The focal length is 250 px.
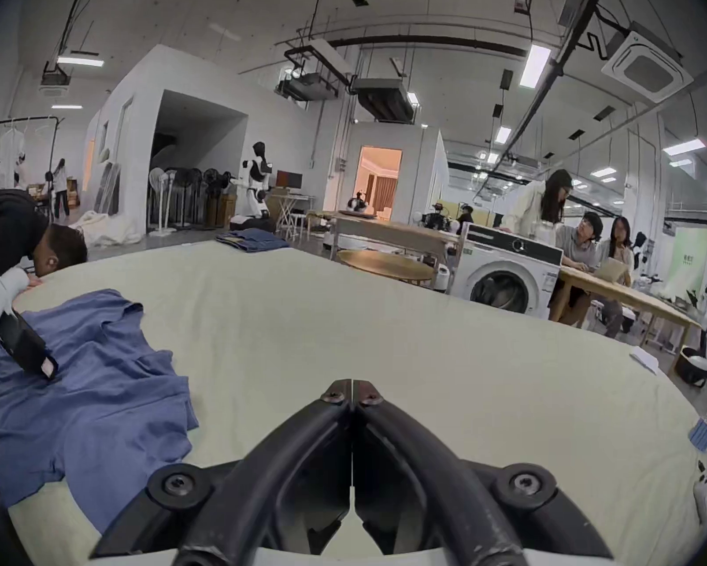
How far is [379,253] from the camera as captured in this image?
211.1cm

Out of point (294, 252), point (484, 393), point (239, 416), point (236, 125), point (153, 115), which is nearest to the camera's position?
point (239, 416)

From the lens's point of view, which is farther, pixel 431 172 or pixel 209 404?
pixel 431 172

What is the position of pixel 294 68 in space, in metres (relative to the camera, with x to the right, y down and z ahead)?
(-1.256, -4.583, 3.968)

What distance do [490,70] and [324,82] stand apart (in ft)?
14.175

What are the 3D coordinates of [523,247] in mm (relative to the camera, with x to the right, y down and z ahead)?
(901, -178, 1119)

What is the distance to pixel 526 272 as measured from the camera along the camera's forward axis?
1.141 m

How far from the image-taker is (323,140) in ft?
18.325

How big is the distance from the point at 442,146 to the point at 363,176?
2.415 meters

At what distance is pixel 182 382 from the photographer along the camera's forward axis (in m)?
0.245

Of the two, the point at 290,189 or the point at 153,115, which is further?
the point at 290,189

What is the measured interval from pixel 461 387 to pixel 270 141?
228.97 inches

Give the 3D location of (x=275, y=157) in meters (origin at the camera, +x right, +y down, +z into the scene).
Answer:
(-1.770, -2.822, 5.003)

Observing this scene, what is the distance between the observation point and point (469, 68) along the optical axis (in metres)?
4.429

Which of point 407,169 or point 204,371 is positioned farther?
point 407,169

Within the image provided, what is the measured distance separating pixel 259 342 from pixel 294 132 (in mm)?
6247

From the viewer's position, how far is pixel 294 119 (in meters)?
5.101

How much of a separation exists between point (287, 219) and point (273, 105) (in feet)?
9.011

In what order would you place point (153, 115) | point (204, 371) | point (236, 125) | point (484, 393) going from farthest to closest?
1. point (236, 125)
2. point (153, 115)
3. point (484, 393)
4. point (204, 371)

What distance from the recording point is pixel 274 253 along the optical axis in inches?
38.94

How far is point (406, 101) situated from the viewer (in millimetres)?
4675

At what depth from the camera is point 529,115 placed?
381.7 centimetres

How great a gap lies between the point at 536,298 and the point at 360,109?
6855 millimetres
